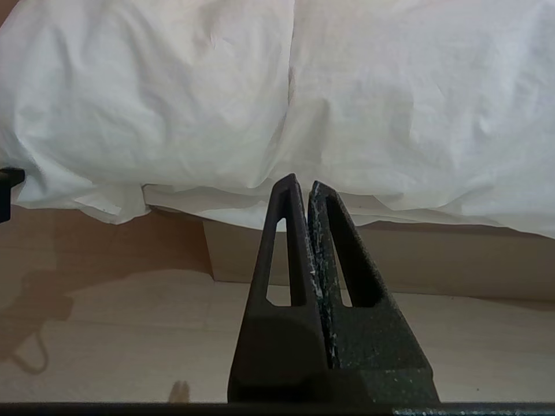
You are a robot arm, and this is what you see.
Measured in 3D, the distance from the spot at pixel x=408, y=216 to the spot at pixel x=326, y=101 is 246 millimetres.
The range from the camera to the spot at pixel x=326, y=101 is 452 millimetres.
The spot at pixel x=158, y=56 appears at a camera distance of 449 millimetres.
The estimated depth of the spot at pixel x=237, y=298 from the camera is 880 millimetres.
